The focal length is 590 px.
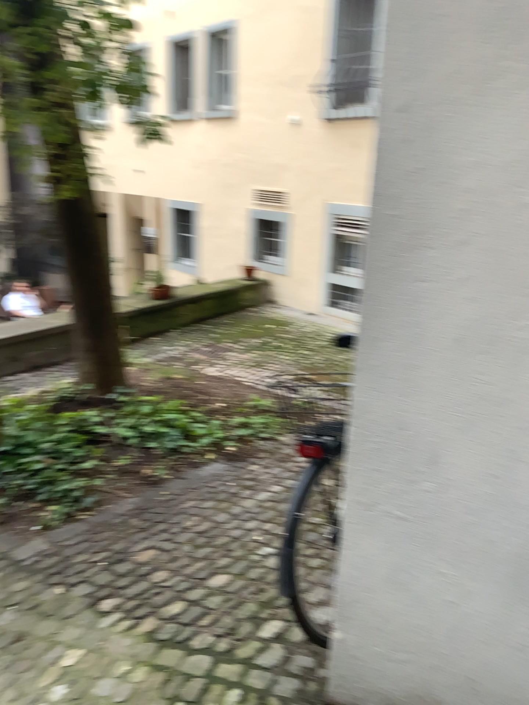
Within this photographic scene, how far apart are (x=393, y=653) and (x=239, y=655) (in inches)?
24.6

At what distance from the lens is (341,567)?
5.64 ft

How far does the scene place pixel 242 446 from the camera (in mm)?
3957

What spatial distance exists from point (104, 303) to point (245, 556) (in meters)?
2.51

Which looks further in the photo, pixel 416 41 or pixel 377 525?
pixel 377 525

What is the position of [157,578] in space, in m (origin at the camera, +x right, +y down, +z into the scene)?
(-0.45, 0.98, 2.47)

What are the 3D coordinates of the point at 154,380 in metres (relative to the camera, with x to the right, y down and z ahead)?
(-0.90, 0.29, 4.86)

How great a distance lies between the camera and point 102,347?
455 centimetres

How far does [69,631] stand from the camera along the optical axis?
2.16m

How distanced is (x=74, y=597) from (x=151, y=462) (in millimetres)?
1321

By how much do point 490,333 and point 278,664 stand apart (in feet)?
4.48

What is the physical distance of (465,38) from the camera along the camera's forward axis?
1186mm

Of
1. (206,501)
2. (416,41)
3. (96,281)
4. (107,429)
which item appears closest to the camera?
(416,41)

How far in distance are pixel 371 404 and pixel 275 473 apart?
219 cm

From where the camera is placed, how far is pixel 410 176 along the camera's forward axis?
4.27ft

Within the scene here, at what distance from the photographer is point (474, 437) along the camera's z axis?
1.37m

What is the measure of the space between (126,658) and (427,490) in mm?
1259

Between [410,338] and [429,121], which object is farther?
[410,338]

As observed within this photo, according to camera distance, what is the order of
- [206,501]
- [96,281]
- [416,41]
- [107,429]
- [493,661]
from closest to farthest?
[416,41], [493,661], [206,501], [107,429], [96,281]

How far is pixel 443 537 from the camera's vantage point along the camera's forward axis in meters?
1.46

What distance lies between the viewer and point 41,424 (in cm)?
377

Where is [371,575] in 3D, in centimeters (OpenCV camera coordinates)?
(30, 63, 161)
